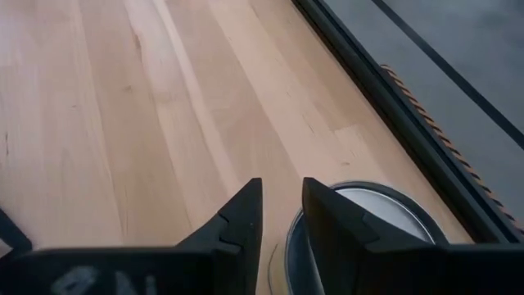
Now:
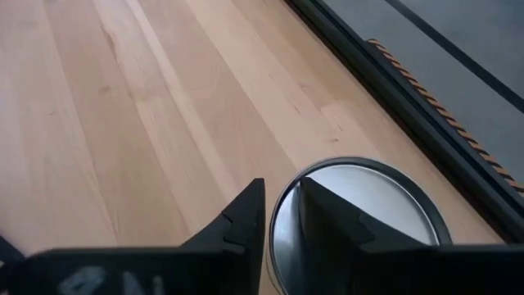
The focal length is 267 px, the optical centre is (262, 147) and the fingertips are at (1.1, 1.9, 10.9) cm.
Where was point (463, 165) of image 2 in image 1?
[467, 197]
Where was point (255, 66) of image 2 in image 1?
[274, 83]
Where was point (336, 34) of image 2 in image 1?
[354, 57]
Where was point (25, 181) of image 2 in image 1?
[42, 172]
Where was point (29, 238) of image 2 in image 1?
[42, 228]
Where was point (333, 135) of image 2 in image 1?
[345, 159]
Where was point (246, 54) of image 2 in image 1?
[267, 70]
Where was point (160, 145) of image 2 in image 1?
[176, 150]
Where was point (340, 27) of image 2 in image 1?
[357, 51]
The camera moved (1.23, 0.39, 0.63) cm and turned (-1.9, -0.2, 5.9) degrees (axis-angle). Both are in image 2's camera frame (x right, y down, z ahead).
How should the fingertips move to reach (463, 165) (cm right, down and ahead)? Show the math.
Match in image 1: (467, 197)
Lens distortion: small
Without the rotation = (467, 197) rotated by (1.9, 0.2, -5.9) degrees = (471, 167)
Parallax in x = 471 - 463 = 8 px, too small to triangulate
Depth ~ 19.0 cm
Right of the camera ~ 14.6 cm
Down from the camera ~ 1.3 cm
From the fingertips = (right, down, depth) - fingertips = (14.6, 1.3, 19.0) - (1.1, 1.9, 10.9) = (13.5, -0.6, 8.1) cm
Is that point where the fingertips would close? no
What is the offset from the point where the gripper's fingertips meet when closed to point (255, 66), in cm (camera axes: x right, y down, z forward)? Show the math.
Match in image 1: (274, 83)
Lens distortion: small
Without the rotation = (274, 83) rotated by (1.9, 0.2, -5.9) degrees = (268, 73)
Parallax in x = 268 - 255 = 13 px
Pixels from centre = 268 - 262 = 6 px
Depth = (focal length * move right - pixels from centre * move ahead) / parallax = (267 * 1.23 - 6 * 0.63) / 13 = (328.41 - 3.78) / 13 = 324.63 / 13 = 25.0 cm
Right of the camera = (x - centre x) * depth / focal length = (255 - 262) * 25.0 / 267 = -0.7 cm
Down from the camera = (y - centre y) * depth / focal length = (66 - 147) * 25.0 / 267 = -7.6 cm
From the fingertips = (right, down, depth) - fingertips = (-0.7, -7.6, 25.0) - (1.1, 1.9, 10.9) = (-1.8, -9.5, 14.1) cm
Is that point where the fingertips would close? no
